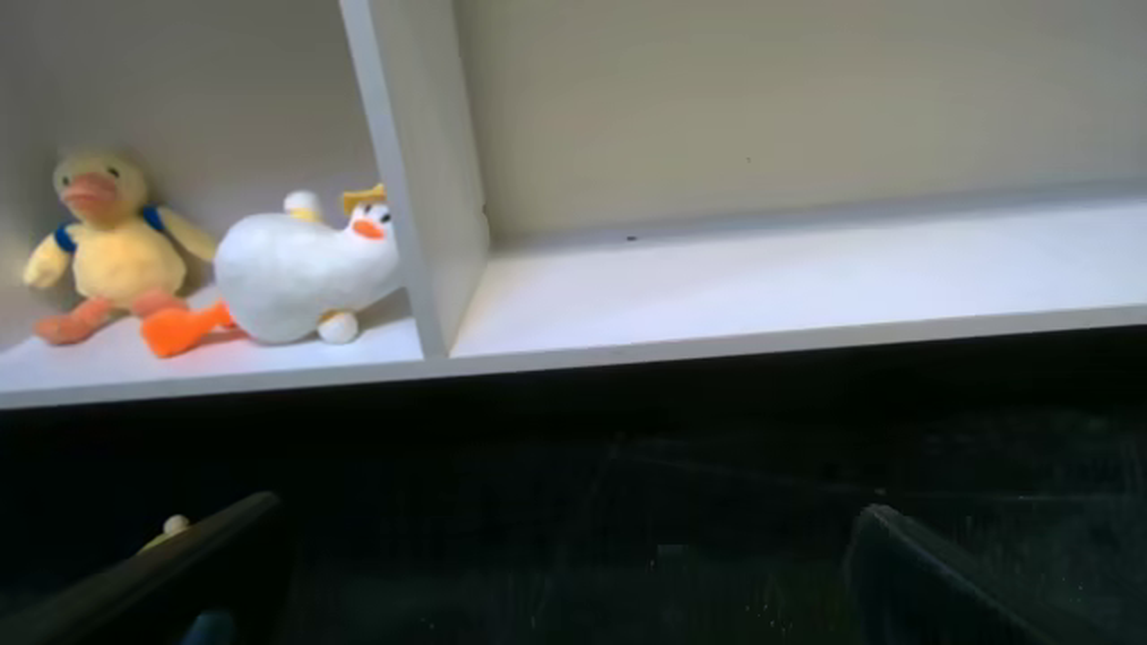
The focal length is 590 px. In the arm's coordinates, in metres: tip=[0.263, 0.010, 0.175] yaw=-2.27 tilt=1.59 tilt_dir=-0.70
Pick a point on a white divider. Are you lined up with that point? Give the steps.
White divider: at (400, 29)
Where the gripper would land if lowered vertically: below the picture
Offset right in the picture ≈ -0.081 m
Offset up in the picture ≈ 0.252 m
Picture right, in the arm's axes = (cos(yaw), sin(yaw)) = (cos(-2.27), sin(-2.27)) = (-0.644, -0.765)
Picture up, in the arm's axes = (-sin(yaw), cos(yaw)) = (0.765, -0.644)
Move = offset right × picture right + offset up × picture up = -0.081 × (-0.644, -0.765) + 0.252 × (0.765, -0.644) = (0.245, -0.100) m
Target = tip + move = (0.263, 0.010) + (0.245, -0.100) = (0.508, -0.090) m
Length of the move = √(0.245² + (-0.100)²) = 0.265 m
Lined up (within 0.02 m)? 0.265 ≥ 0.02, so no
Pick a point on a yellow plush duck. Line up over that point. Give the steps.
Yellow plush duck: at (129, 267)
Where the gripper would land if lowered vertically: below the picture
Offset right in the picture ≈ -0.317 m
Offset up in the picture ≈ 0.295 m
Picture right, in the arm's axes = (cos(yaw), sin(yaw)) = (cos(-2.27), sin(-2.27)) = (-0.644, -0.765)
Picture up, in the arm's axes = (-sin(yaw), cos(yaw)) = (0.765, -0.644)
Move = offset right × picture right + offset up × picture up = -0.317 × (-0.644, -0.765) + 0.295 × (0.765, -0.644) = (0.430, 0.053) m
Target = tip + move = (0.263, 0.010) + (0.430, 0.053) = (0.693, 0.063) m
Length of the move = √(0.430² + 0.053²) = 0.433 m
Lined up before moving (within 0.02 m)? 0.433 ≥ 0.02, so no
